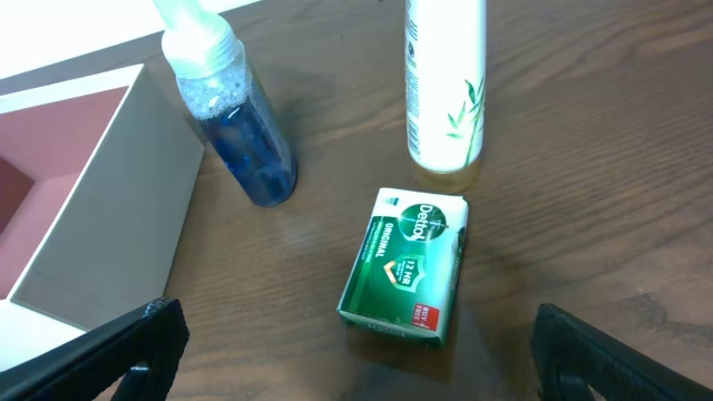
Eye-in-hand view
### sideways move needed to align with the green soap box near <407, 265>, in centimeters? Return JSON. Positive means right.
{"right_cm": 2.9}

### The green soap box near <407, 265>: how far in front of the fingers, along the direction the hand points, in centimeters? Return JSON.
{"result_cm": 9.4}

